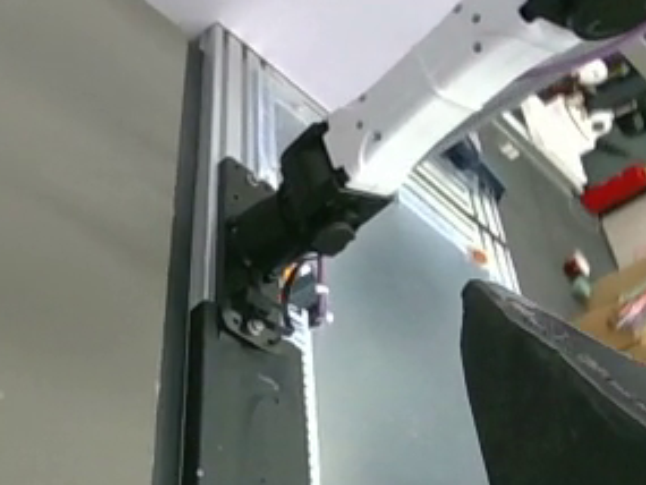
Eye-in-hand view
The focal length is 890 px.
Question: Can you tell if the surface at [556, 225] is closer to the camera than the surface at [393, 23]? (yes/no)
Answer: no

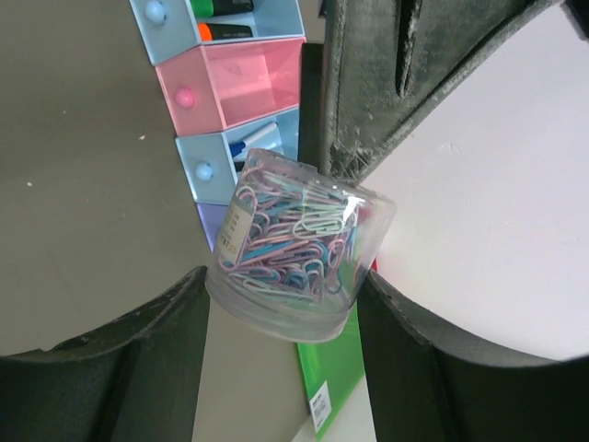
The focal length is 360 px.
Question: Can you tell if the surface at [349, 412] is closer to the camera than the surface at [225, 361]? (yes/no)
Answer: no

